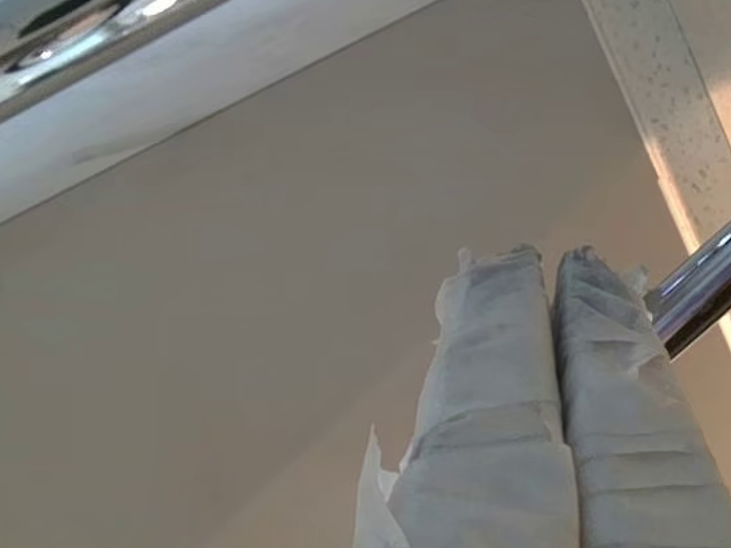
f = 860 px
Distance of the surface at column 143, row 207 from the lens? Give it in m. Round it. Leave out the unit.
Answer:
0.57
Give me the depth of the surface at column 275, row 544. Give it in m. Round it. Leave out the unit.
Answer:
0.60
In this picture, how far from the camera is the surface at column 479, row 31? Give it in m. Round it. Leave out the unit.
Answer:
0.52
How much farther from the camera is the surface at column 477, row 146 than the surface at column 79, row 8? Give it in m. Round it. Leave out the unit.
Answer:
0.41
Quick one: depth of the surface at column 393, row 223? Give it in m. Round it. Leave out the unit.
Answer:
0.55
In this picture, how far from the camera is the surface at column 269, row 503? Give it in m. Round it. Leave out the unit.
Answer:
0.60
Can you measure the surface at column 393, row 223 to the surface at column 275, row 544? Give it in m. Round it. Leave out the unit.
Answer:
0.24
